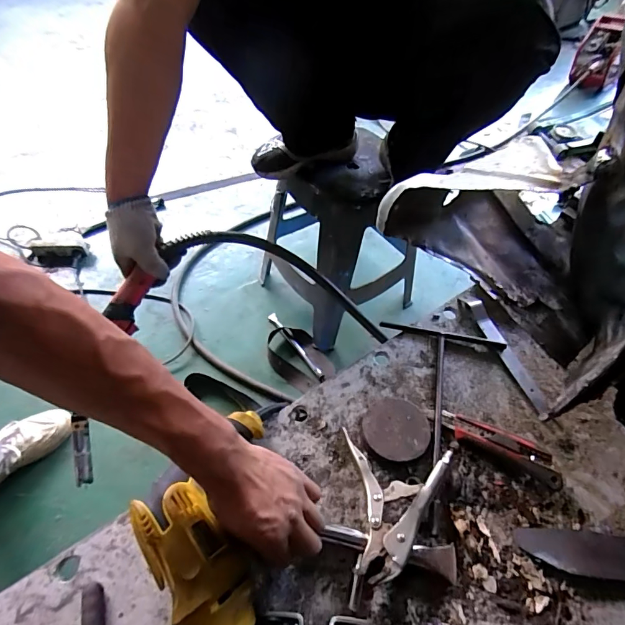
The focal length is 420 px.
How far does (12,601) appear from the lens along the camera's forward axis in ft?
1.372

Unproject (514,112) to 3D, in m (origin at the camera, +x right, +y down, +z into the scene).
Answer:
(1.070, -1.063, 2.243)

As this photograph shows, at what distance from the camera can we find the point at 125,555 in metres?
0.447

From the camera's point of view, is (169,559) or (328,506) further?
(328,506)

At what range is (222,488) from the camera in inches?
14.82

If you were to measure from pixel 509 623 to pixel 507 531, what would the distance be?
0.086 meters

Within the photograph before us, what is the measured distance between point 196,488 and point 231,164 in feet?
5.652

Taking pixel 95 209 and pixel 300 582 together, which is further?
pixel 95 209

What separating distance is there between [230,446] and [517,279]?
0.917ft

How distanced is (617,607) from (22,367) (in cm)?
60.7

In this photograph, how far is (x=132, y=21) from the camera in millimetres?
603

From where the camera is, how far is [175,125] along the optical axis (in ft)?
6.814

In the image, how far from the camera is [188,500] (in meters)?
0.413

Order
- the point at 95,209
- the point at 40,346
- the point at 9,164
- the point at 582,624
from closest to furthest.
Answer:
the point at 40,346
the point at 582,624
the point at 95,209
the point at 9,164

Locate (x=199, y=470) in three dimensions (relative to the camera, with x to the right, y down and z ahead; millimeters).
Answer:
(-99, 139, 373)

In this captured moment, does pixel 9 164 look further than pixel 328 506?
Yes

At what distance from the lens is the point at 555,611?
434 mm

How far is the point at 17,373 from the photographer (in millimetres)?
314

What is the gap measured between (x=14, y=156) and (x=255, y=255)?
126.9cm

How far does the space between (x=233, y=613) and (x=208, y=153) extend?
76.19 inches

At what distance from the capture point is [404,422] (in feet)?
1.750

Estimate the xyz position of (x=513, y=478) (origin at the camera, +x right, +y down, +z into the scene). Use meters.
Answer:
(0.245, 0.203, 0.516)

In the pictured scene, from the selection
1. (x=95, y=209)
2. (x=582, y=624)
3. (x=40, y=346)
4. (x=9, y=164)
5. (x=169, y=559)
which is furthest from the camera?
(x=9, y=164)
